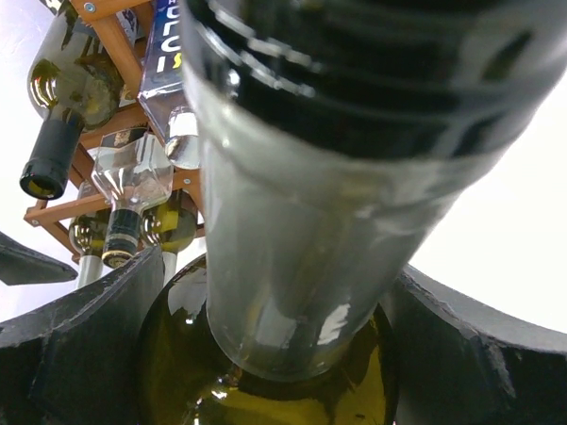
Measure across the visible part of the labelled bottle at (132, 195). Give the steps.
True size ≈ 6.4 cm
Endpoints: (106, 199), (171, 191)
Apparent size = √((171 - 106)² + (199 - 191)²) = 65 px
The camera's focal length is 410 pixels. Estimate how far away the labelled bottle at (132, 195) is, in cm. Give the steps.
Depth = focal length · true size / apparent size = 410 · 6.4 / 65 = 40.4 cm
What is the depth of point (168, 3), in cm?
33.6
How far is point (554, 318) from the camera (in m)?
0.182
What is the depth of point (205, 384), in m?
0.088
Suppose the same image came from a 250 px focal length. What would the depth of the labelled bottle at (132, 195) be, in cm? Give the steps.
Depth = focal length · true size / apparent size = 250 · 6.4 / 65 = 24.6 cm
